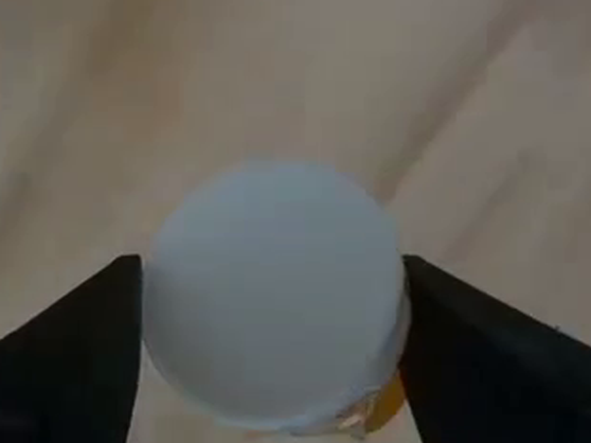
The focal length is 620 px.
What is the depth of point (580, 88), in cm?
25.5
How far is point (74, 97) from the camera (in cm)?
19.3
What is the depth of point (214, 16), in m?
0.194
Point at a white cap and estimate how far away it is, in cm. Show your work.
Position in the image: (275, 264)
Edge pixels: (274, 163), (274, 426)
Apparent span = 426 - 163 = 263 px
Real span: about 4.2 cm
Depth = focal length * real span / apparent span = 620 * 4.2 / 263 = 9.9 cm
